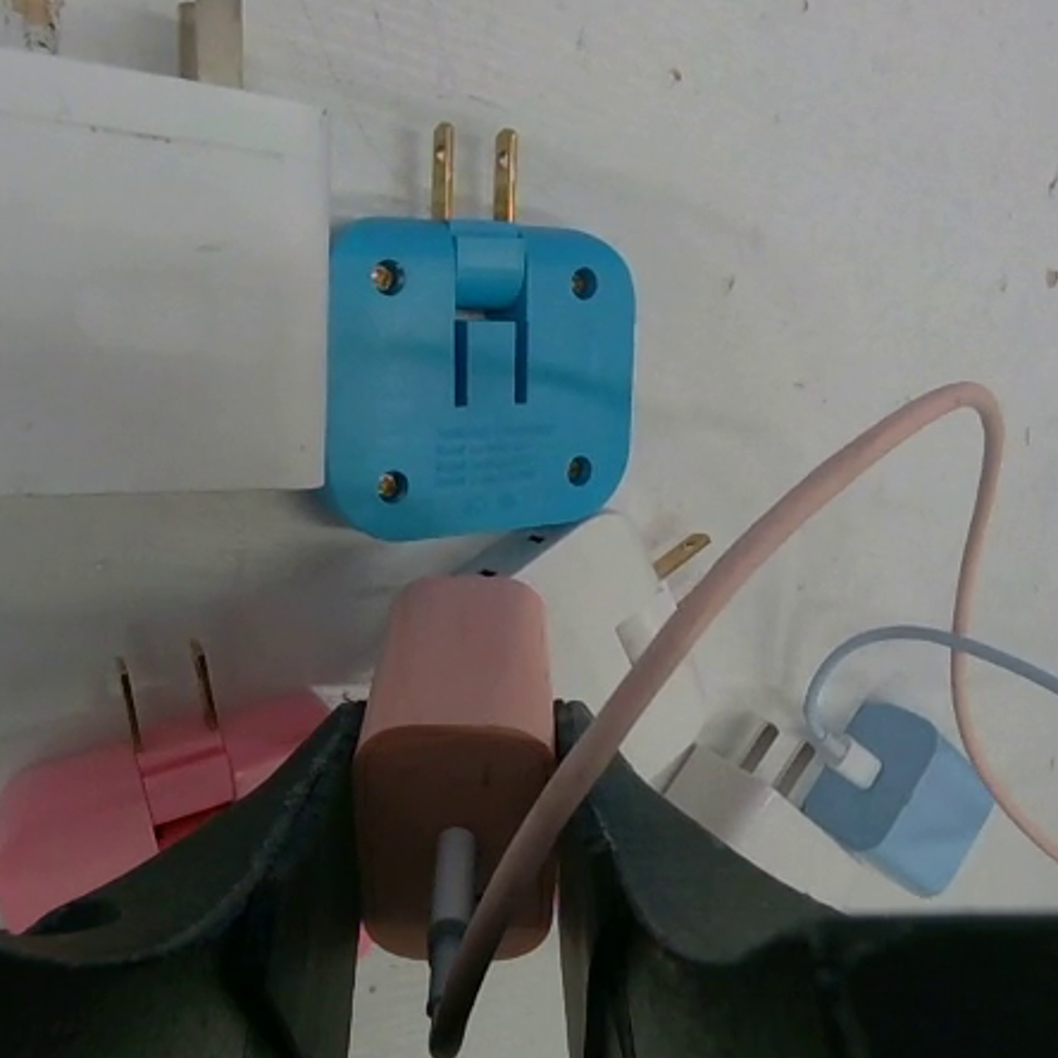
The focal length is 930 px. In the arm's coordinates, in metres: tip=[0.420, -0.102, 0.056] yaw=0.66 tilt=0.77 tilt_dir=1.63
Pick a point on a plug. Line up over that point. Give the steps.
Plug: pixel (480, 337)
Where the gripper would land: (368, 639)
Offset right in the picture ≈ 0.016 m
Offset up in the picture ≈ 0.058 m
Picture right, in the arm's axes = (cos(yaw), sin(yaw)) = (cos(0.66), sin(0.66)) = (0.790, 0.613)
Picture up, in the arm's axes = (-sin(yaw), cos(yaw)) = (-0.613, 0.790)
Move = offset right · picture right + offset up · picture up = 0.016 · (0.790, 0.613) + 0.058 · (-0.613, 0.790) = (-0.023, 0.056) m
Goal = tip + move = (0.420, -0.102) + (-0.023, 0.056) = (0.397, -0.046) m
Distance to move = √((-0.023)² + 0.056²) = 0.061 m
Lined up before the move (within 0.02 m)? 0.061 ≥ 0.02, so no
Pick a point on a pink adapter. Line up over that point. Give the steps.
Pink adapter: pixel (82, 816)
Where the gripper would land: (368, 639)
Offset right in the picture ≈ -0.055 m
Offset up in the picture ≈ -0.018 m
Picture right, in the arm's axes = (cos(yaw), sin(yaw)) = (cos(0.66), sin(0.66)) = (0.790, 0.613)
Picture up, in the arm's axes = (-sin(yaw), cos(yaw)) = (-0.613, 0.790)
Move = offset right · picture right + offset up · picture up = -0.055 · (0.790, 0.613) + (-0.018) · (-0.613, 0.790) = (-0.032, -0.048) m
Goal = tip + move = (0.420, -0.102) + (-0.032, -0.048) = (0.388, -0.150) m
Distance to move = √((-0.032)² + (-0.048)²) = 0.058 m
Lined up before the move (within 0.02 m)? 0.058 ≥ 0.02, so no
